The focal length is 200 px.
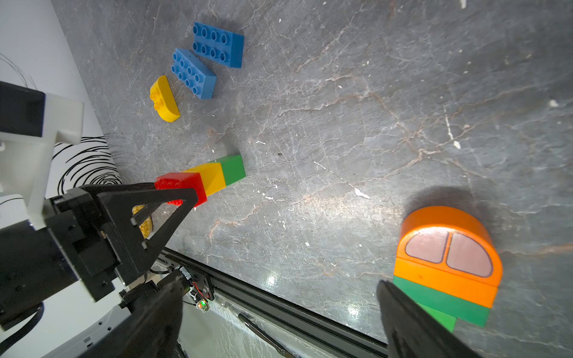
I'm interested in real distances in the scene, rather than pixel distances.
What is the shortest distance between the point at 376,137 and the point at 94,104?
705mm

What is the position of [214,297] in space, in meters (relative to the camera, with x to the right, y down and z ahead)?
(-0.157, 0.263, 0.477)

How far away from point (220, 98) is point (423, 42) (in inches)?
8.99

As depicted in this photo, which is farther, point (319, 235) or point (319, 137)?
point (319, 235)

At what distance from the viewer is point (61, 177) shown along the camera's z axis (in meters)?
0.557

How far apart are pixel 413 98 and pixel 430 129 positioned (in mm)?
27

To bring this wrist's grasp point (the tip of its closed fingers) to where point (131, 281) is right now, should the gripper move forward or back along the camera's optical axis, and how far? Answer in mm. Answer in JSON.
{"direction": "forward", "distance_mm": 60}

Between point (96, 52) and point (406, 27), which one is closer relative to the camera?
point (406, 27)

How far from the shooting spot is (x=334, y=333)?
29.5 centimetres

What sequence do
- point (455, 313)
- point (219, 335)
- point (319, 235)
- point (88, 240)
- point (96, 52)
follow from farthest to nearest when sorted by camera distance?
1. point (219, 335)
2. point (96, 52)
3. point (319, 235)
4. point (455, 313)
5. point (88, 240)

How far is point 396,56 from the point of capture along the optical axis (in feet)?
0.523

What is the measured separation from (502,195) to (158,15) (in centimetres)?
44.3

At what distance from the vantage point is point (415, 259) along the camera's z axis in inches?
6.63

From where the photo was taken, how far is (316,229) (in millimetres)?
256

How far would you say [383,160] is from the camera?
188 mm

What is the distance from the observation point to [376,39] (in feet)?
0.535

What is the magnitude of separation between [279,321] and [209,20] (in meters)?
0.442

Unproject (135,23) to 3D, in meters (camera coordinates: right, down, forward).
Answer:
(-0.240, -0.240, 0.332)

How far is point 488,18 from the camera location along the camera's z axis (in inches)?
5.05

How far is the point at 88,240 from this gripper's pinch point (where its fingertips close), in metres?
0.145

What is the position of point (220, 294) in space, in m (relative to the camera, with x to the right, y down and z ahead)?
(-0.134, 0.242, 0.452)

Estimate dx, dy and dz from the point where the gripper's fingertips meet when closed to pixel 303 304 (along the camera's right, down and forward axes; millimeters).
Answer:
(35, 133, 219)

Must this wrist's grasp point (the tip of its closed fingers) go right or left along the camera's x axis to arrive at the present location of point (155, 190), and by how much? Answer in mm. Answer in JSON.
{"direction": "left", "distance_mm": 110}

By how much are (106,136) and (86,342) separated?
45.7 centimetres

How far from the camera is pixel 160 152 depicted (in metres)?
0.417

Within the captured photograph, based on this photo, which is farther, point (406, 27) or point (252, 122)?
point (252, 122)

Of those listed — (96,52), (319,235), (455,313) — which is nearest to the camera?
(455,313)
